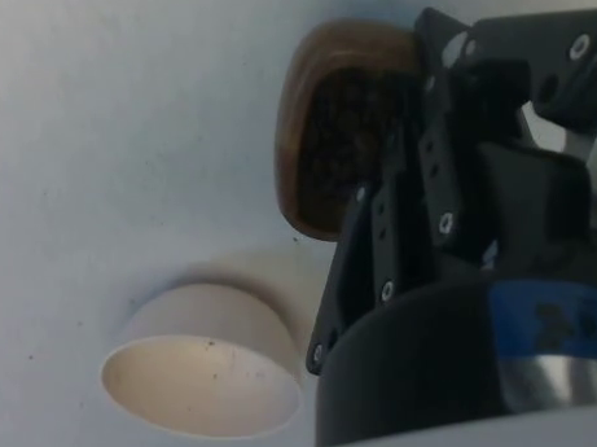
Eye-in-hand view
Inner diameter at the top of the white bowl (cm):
11.4 cm
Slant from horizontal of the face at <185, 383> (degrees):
70°
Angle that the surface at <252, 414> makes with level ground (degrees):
85°
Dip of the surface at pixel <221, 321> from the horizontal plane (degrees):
70°
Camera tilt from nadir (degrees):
50°
